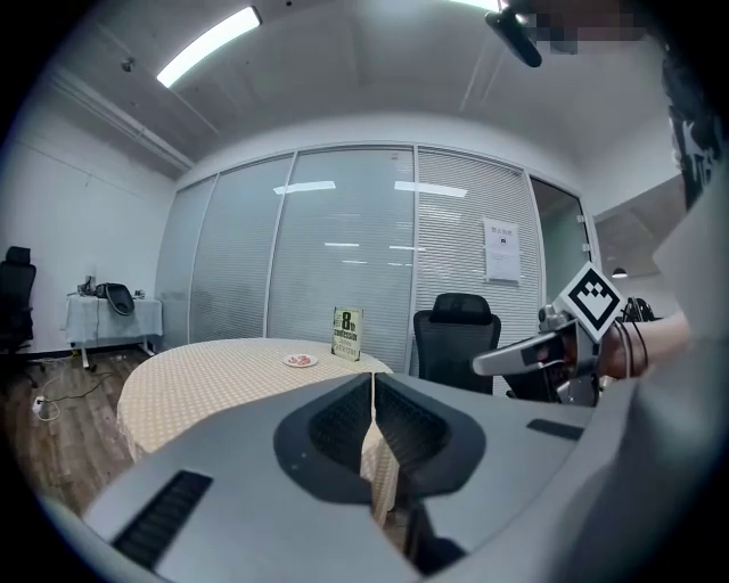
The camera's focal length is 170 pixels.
Q: camera distance: the plate at column 299, row 360 less than the standing number sign at column 347, row 335? (yes/no)
A: yes
Q: In terms of distance from the camera, does the surface at column 355, row 331 exceed the surface at column 484, row 263? (yes/no)
A: no
Q: Need the farther of the surface at column 497, row 285 and the surface at column 240, row 255 from the camera.
A: the surface at column 240, row 255
